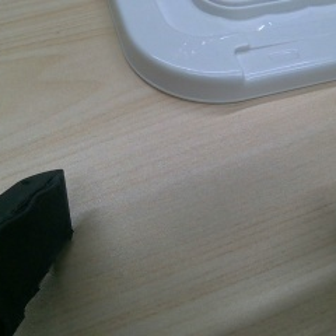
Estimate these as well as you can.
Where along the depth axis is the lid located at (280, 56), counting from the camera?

Depth: 116 mm.

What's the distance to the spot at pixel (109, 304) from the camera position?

Estimated at 91 mm.

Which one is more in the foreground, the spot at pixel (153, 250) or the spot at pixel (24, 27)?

The spot at pixel (153, 250) is in front.

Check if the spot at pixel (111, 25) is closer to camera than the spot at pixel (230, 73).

no

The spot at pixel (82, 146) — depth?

The camera is 116 mm from the spot at pixel (82, 146).

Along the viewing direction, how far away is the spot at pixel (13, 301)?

About 67 mm from the camera.

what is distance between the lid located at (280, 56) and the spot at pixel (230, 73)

Approximately 23 mm.

